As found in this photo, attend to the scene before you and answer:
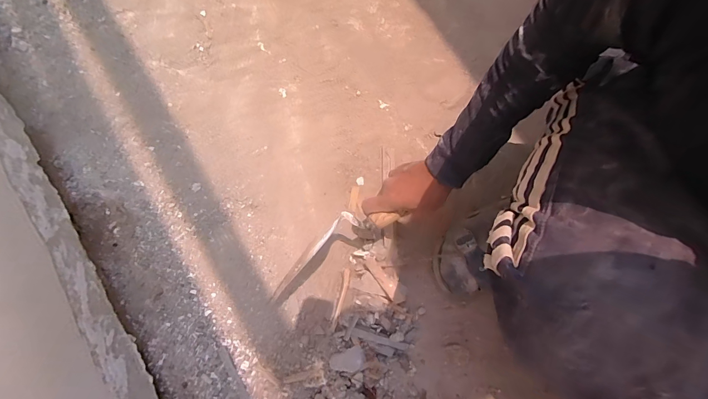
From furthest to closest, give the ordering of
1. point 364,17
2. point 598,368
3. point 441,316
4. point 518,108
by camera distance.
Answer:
1. point 364,17
2. point 441,316
3. point 518,108
4. point 598,368

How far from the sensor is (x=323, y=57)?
2.261ft

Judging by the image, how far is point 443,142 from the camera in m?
0.45

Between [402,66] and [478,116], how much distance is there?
346mm

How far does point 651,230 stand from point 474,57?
1.958 ft

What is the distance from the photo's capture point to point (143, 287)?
0.58 m

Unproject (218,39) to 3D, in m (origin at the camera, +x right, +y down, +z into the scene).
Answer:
(-0.277, -0.327, 0.690)

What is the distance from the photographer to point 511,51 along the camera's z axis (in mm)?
360

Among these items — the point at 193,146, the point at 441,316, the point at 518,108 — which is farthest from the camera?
the point at 193,146

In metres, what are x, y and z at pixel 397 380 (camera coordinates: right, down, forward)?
(0.072, 0.296, 0.553)

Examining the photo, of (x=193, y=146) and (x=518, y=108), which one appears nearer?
(x=518, y=108)

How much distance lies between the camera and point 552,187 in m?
0.24

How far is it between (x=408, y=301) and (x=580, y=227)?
1.325 ft

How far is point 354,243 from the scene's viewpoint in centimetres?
59.8

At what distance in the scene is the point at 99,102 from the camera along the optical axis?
65.7cm

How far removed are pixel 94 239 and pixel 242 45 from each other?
1.505ft

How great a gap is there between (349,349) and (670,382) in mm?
412

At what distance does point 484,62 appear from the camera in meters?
0.68

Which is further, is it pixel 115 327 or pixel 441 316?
pixel 441 316

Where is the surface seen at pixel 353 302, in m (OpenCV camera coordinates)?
(0.000, 0.166, 0.544)

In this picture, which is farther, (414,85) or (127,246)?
(414,85)

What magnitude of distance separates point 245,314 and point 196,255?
0.14 meters

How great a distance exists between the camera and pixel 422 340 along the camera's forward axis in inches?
22.47
